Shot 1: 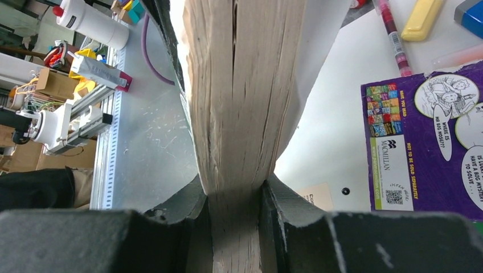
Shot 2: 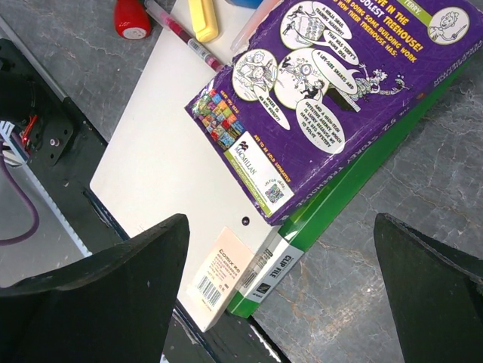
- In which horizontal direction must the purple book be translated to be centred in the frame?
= left
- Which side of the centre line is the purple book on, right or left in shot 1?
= right
